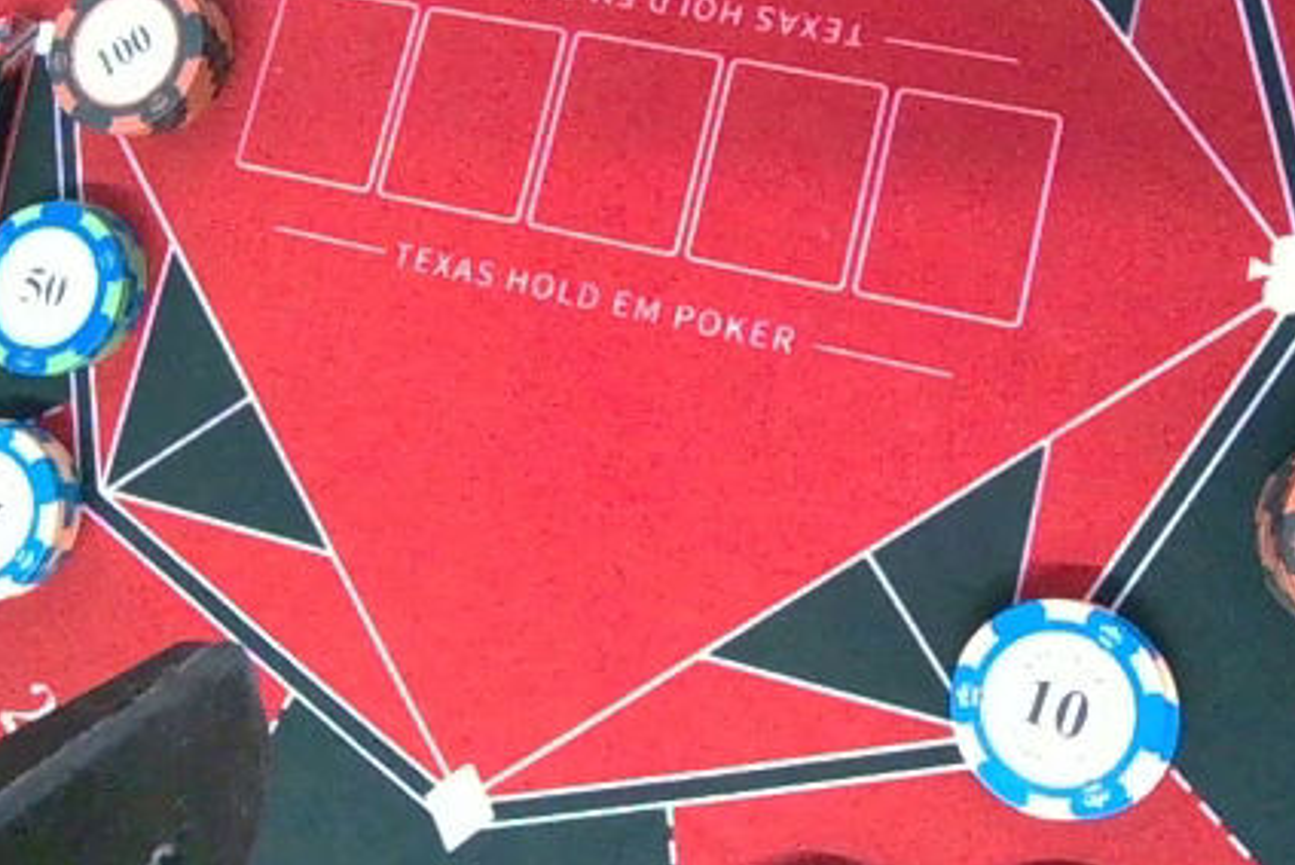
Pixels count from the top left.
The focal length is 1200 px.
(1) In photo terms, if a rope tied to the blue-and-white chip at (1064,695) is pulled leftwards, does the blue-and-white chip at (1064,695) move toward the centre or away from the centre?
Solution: toward the centre
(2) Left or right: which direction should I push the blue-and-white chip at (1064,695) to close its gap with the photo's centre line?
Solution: left
